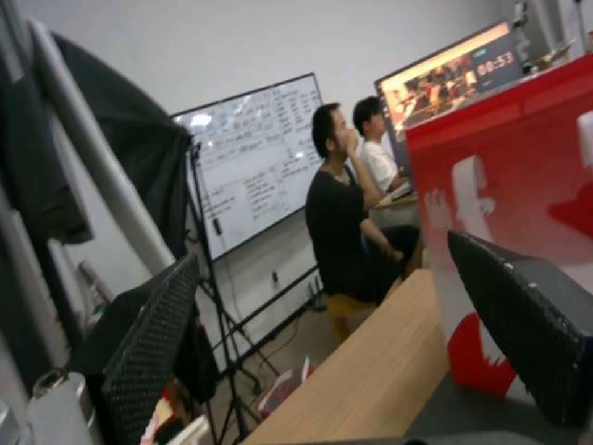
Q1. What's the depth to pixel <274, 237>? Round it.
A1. 283 cm

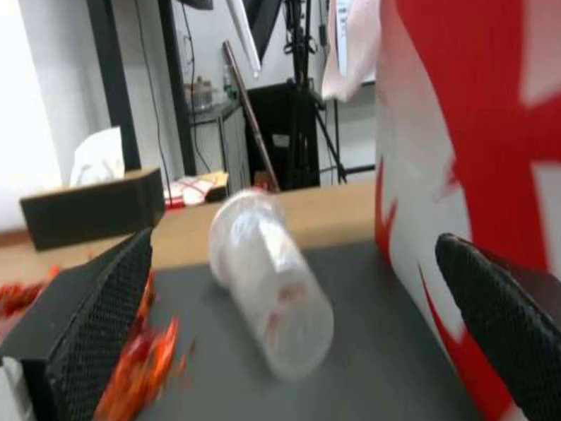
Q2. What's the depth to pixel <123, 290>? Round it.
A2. 10 cm

